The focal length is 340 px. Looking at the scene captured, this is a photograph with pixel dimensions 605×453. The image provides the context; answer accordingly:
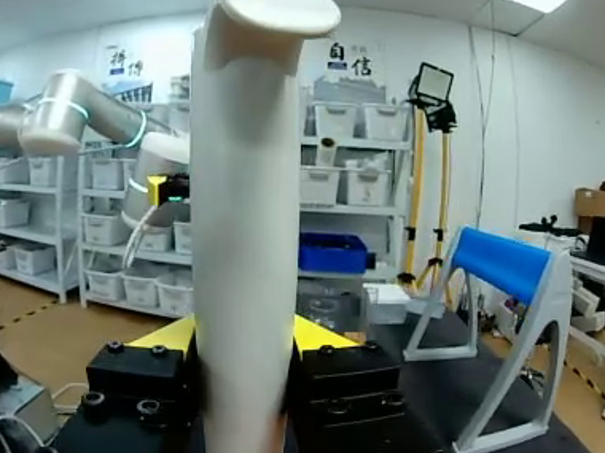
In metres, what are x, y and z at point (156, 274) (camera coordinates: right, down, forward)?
(-1.072, 0.374, 2.325)

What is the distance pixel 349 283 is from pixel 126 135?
6.954 feet

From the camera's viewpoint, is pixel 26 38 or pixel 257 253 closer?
pixel 257 253

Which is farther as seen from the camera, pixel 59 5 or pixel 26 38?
pixel 26 38

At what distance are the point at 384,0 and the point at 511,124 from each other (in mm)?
1570

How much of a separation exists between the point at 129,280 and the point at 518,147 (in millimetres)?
3430

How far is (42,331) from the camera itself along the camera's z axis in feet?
5.53

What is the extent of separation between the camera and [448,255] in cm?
58.9

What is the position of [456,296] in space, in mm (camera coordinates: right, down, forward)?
(1372, 630, 2714)

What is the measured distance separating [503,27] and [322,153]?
92.78 inches

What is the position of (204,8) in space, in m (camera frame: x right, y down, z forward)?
(-0.812, -1.948, 2.451)

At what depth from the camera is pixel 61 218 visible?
2.13 m

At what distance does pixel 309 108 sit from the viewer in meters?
2.20

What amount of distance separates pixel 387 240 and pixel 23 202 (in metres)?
3.38

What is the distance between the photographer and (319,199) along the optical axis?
6.731 ft

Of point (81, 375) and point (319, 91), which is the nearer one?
point (81, 375)

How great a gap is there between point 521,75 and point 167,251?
11.465ft

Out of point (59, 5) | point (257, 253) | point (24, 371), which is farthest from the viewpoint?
point (59, 5)

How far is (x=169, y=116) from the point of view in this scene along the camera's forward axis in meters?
2.11

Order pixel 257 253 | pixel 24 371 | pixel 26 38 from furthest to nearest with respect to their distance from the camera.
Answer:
pixel 26 38, pixel 24 371, pixel 257 253

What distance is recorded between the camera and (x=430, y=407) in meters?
0.45

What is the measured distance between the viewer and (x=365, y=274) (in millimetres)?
2143

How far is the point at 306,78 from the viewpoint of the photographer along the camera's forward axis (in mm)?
2518
